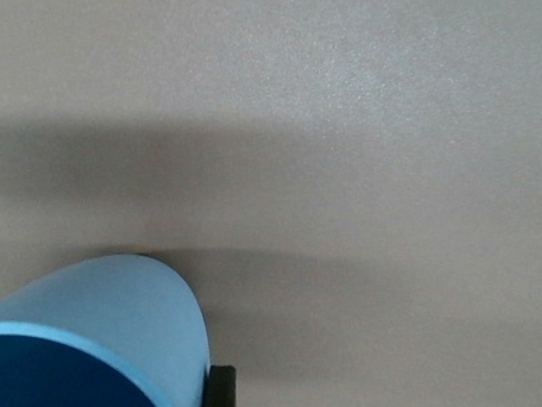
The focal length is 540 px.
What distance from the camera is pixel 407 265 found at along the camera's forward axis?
22.0 centimetres

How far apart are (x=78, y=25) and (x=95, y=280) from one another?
0.102m

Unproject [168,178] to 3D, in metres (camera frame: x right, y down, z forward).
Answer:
(-0.040, -0.010, 0.210)

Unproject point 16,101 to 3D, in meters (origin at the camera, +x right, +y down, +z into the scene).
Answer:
(-0.099, -0.040, 0.203)

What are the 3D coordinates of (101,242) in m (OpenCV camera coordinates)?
(-0.068, 0.016, 0.214)

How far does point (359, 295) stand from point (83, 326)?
129mm

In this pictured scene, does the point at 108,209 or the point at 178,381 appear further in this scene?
the point at 108,209

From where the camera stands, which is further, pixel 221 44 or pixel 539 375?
pixel 539 375

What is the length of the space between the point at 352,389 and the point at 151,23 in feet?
0.549

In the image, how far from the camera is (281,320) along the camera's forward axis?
0.221 m

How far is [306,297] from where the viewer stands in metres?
0.220

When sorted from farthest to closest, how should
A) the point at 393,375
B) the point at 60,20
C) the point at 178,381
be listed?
the point at 393,375, the point at 60,20, the point at 178,381

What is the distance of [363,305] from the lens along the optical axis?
0.222 metres

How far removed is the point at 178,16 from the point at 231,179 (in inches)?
2.56

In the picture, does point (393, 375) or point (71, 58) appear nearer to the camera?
point (71, 58)

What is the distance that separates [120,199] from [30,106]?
0.050 m

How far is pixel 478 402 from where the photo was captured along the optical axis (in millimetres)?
230

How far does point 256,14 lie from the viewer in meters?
0.202

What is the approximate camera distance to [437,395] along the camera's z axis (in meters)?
0.229

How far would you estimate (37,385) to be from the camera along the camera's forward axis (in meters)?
0.181

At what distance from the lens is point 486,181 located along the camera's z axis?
215mm

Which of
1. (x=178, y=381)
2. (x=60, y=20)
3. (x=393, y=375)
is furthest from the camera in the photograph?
(x=393, y=375)

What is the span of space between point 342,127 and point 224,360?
106 millimetres
